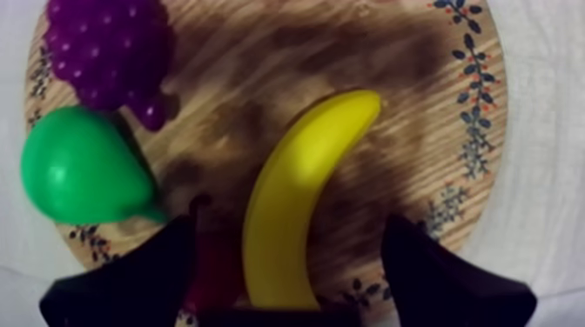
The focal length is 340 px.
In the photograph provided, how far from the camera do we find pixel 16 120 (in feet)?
0.614

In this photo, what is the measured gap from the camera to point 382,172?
17.8cm

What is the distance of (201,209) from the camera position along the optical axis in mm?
188

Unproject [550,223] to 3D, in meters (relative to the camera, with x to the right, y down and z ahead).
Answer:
(0.171, 0.040, 0.184)

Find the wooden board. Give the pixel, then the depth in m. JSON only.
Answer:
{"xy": [410, 104], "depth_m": 0.170}

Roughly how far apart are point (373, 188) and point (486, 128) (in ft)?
0.234

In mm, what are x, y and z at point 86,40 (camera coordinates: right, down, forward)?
(-101, -58, 127)

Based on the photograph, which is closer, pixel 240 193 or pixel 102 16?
pixel 102 16

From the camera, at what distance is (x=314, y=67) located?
0.172 metres

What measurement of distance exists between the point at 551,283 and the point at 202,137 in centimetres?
26.5

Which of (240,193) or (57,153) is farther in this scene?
(240,193)

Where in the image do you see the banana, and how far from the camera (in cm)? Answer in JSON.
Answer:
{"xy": [300, 183], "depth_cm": 14.9}

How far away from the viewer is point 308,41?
170 mm

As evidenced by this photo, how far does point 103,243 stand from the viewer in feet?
0.630

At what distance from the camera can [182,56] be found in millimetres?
174

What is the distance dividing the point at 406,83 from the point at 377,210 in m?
0.070

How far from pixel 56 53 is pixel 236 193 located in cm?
12.6

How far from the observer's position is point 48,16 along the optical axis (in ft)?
0.417

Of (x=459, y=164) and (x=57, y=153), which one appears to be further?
(x=459, y=164)
